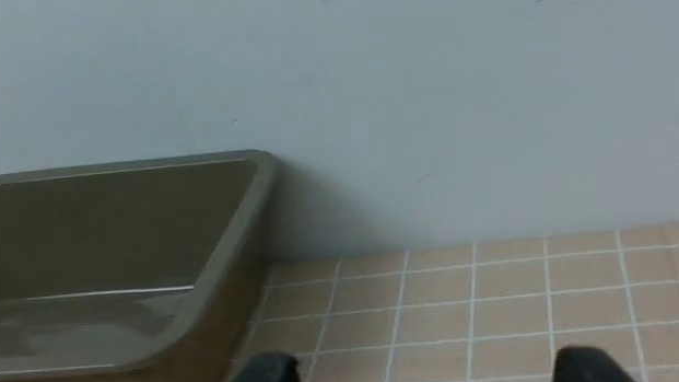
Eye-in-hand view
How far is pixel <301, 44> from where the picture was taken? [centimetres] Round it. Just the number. 64
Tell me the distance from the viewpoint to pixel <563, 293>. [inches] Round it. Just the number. 24
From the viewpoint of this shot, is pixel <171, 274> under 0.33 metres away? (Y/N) N
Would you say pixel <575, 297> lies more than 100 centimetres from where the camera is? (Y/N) N
